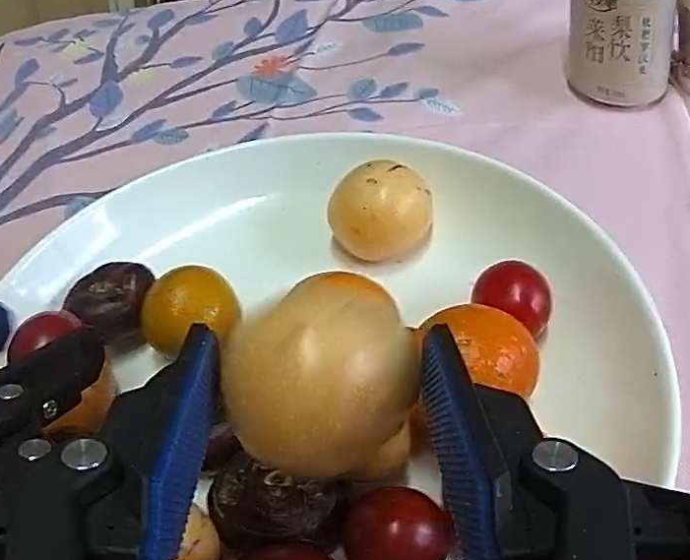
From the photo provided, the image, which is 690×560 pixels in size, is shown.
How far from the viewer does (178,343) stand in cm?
20.8

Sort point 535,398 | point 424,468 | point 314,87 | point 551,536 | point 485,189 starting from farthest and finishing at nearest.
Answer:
point 314,87 > point 485,189 > point 535,398 > point 424,468 > point 551,536

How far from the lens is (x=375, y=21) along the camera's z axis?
0.429 meters

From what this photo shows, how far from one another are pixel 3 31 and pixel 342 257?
48.93 inches

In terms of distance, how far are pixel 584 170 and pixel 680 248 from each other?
0.231ft

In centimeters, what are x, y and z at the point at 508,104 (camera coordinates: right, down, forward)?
(9.7, -10.1, 33.7)

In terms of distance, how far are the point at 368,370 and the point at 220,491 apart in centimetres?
8.3

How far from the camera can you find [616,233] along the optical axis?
0.255m

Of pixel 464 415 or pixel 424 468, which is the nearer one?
pixel 464 415

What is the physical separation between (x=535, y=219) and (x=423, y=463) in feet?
0.350

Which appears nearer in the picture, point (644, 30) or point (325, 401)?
point (325, 401)

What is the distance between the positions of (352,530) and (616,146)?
0.245 m

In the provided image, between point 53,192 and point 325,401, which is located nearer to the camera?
point 325,401

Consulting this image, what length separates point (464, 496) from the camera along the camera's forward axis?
0.279 ft

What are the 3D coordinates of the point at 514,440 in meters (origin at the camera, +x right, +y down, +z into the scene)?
(0.025, 0.025, 0.087)

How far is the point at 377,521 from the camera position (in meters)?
0.151

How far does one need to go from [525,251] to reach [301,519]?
0.440ft

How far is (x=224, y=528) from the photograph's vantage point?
159 mm

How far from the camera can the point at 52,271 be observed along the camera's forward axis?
0.242m

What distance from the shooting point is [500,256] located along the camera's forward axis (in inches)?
9.43

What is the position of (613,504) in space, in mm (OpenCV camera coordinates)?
(35, 30, 70)

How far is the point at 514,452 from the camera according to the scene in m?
0.084

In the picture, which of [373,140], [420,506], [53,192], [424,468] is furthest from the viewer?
[53,192]
